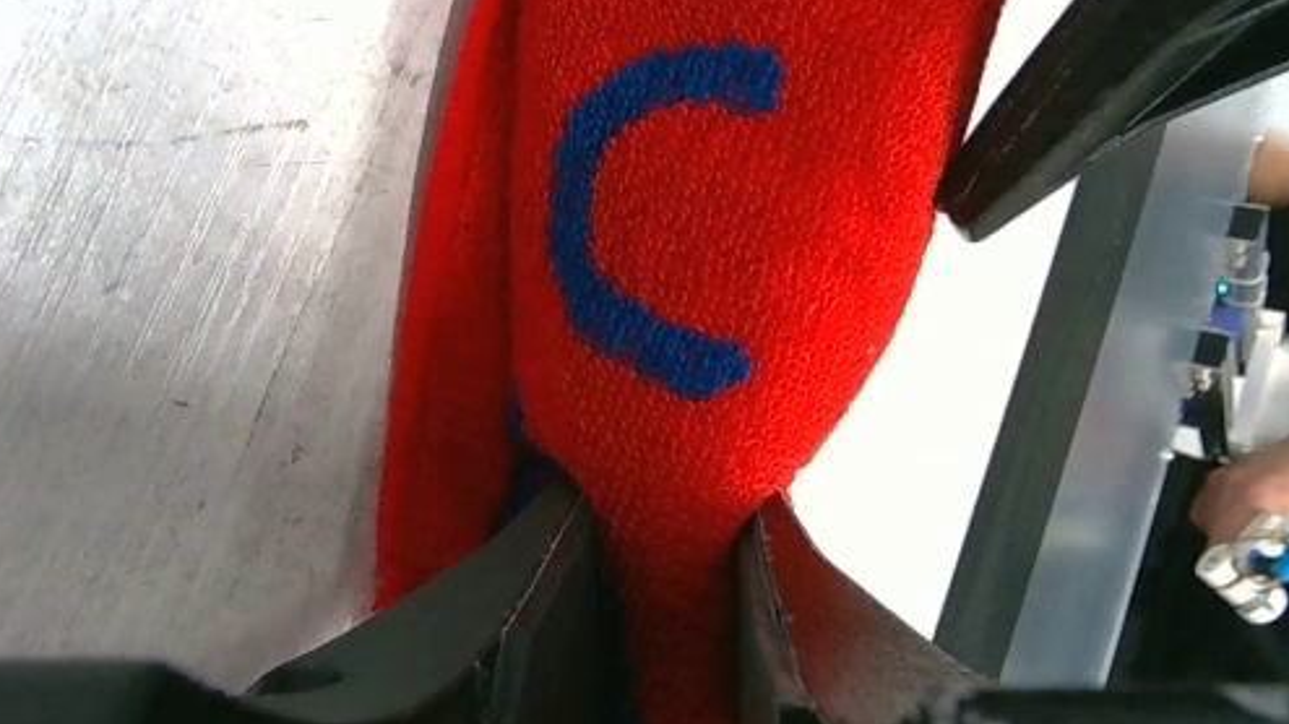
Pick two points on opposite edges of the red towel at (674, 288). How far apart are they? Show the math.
True size ≈ 6.2 cm
Opposite edges: (426, 206), (878, 356)
Size in the image = √((878 − 426)² + (356 − 206)²) = 476 px
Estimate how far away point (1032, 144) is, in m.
0.124
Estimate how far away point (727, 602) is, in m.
0.127
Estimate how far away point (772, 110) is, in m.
0.116
